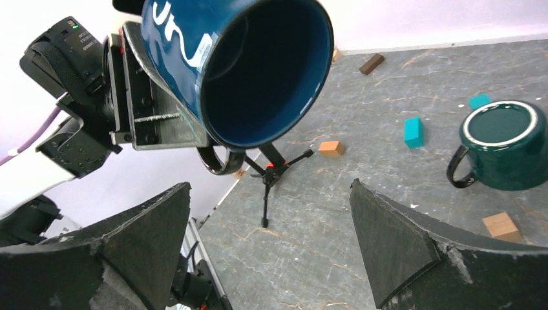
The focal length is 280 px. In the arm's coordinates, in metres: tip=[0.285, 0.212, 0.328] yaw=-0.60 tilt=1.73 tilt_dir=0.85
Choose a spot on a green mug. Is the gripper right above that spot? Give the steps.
Green mug: at (503, 129)
Going straight down, the gripper lands: below the picture
Error right in the picture ≈ 0.163 m
Error up in the picture ≈ 0.165 m
Picture right, in the arm's axes = (cos(yaw), sin(yaw)) = (cos(-0.60), sin(-0.60)) = (0.825, -0.565)
Picture up, in the arm's axes = (-sin(yaw), cos(yaw)) = (0.565, 0.825)
Move = error right × picture right + error up × picture up = 0.163 × (0.825, -0.565) + 0.165 × (0.565, 0.825) = (0.228, 0.044) m
New position = tip + move = (0.285, 0.212) + (0.228, 0.044) = (0.513, 0.256) m
Length of the move = √(0.228² + 0.044²) = 0.232 m
Lined up (within 0.02 m)? 0.232 ≥ 0.02, so no
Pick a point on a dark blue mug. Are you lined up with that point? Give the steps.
Dark blue mug: at (240, 51)
Going straight down, the gripper lands: below the picture
Error right in the picture ≈ 0.003 m
Error up in the picture ≈ 0.107 m
Picture right, in the arm's axes = (cos(yaw), sin(yaw)) = (cos(-0.60), sin(-0.60)) = (0.825, -0.565)
Picture up, in the arm's axes = (-sin(yaw), cos(yaw)) = (0.565, 0.825)
Move = error right × picture right + error up × picture up = 0.003 × (0.825, -0.565) + 0.107 × (0.565, 0.825) = (0.063, 0.087) m
New position = tip + move = (0.285, 0.212) + (0.063, 0.087) = (0.348, 0.299) m
Length of the move = √(0.063² + 0.087²) = 0.107 m
Lined up (within 0.02 m)? 0.107 ≥ 0.02, so no
